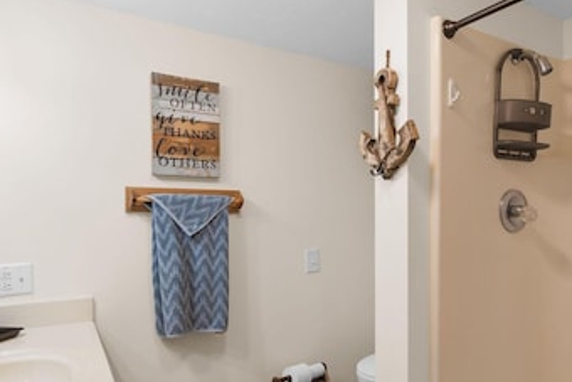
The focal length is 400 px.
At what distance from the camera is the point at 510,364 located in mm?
1546

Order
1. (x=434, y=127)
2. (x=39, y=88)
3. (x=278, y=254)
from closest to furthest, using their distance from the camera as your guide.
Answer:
(x=434, y=127) < (x=39, y=88) < (x=278, y=254)

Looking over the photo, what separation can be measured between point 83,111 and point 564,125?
221 centimetres

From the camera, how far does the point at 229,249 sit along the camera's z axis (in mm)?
2176

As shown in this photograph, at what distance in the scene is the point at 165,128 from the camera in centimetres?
207

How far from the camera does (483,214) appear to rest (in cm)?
152

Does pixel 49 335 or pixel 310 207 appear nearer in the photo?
pixel 49 335

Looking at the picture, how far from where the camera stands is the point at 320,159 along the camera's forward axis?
2.43 m

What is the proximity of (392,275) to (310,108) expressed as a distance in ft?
4.19

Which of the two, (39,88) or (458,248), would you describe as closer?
(458,248)

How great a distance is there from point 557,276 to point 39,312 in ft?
7.36

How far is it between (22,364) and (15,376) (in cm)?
4

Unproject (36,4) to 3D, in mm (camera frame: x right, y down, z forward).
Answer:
(-1015, -767, 1904)

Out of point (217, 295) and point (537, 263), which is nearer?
point (537, 263)

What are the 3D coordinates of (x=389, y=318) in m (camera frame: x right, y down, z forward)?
(0.40, 0.48, 1.45)

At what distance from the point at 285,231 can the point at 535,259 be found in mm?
1289

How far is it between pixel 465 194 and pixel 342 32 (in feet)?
3.68

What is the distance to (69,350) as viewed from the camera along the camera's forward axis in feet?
4.76

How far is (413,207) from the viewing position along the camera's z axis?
1.41 metres

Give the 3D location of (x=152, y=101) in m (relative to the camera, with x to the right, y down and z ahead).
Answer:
(-0.61, -0.41, 2.05)

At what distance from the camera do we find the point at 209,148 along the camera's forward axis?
215 cm

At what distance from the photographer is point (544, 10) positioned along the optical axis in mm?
1799

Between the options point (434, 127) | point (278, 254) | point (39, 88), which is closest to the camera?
point (434, 127)
